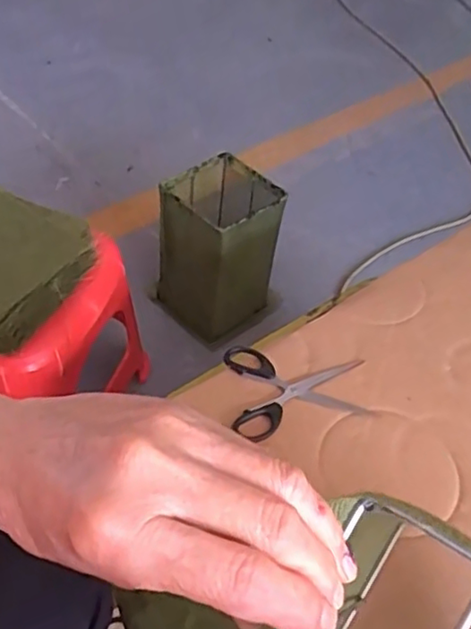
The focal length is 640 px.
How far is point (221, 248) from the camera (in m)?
0.997
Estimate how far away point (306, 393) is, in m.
0.600
